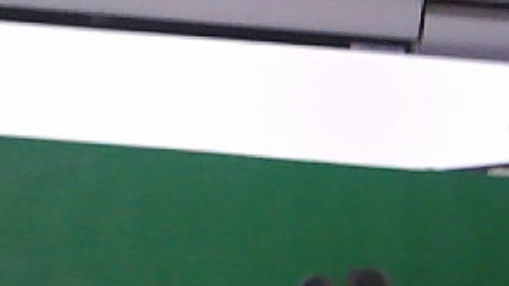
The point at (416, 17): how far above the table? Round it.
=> 1 inch
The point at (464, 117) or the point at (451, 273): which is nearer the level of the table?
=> The point at (464, 117)
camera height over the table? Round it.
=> 15 inches
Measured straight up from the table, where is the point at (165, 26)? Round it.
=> 0 inches
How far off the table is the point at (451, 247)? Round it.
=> 3 inches
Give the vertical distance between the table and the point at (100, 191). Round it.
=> 3 inches
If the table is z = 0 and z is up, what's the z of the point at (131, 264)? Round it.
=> 3 inches
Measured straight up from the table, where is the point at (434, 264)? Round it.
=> 3 inches
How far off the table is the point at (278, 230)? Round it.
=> 3 inches
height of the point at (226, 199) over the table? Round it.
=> 3 inches
